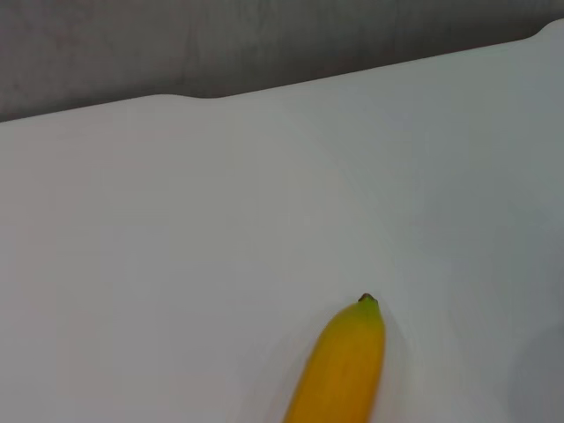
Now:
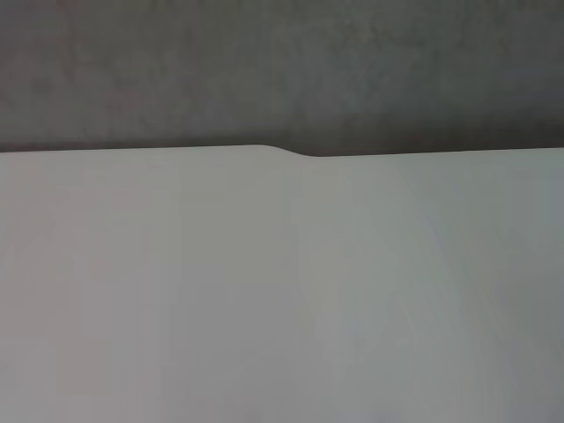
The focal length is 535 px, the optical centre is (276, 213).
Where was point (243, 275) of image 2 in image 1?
[142, 235]
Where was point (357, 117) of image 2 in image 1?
[254, 50]
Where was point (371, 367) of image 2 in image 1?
[283, 304]
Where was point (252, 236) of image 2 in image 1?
[150, 193]
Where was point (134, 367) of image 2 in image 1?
[22, 353]
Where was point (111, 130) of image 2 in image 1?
out of view
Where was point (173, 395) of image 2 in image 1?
[66, 374]
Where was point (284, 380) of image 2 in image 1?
[189, 335]
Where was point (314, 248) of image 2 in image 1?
[218, 193]
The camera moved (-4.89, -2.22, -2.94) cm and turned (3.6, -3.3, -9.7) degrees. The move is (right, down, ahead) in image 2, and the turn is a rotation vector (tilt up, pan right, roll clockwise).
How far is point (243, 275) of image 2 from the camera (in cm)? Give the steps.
Same point in image 1: (142, 235)
Lens distortion: small
Without the rotation = (142, 235) rotated by (-3.6, 3.3, 9.7) degrees = (169, 248)
Disparity in x = 169 - 243 = -74 px
Pixels from centre = 169 - 276 = -107 px
Depth = (focal length * move right - pixels from centre * move ahead) / disparity = (535 * (-4.89) - (-107) * (-2.94)) / (-74) = (-2616.15 - 314.58) / (-74) = -2930.73 / (-74) = 39.6 cm
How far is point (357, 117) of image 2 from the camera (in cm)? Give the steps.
Same point in image 1: (254, 50)
Lens distortion: small
Without the rotation = (254, 50) rotated by (-3.6, 3.3, 9.7) degrees = (309, 87)
Disparity in x = 309 - 357 = -48 px
Pixels from centre = 309 - 276 = 33 px
Depth = (focal length * move right - pixels from centre * move ahead) / disparity = (535 * (-4.89) - 33 * (-2.94)) / (-48) = (-2616.15 - (-97.02)) / (-48) = -2519.13 / (-48) = 52.5 cm
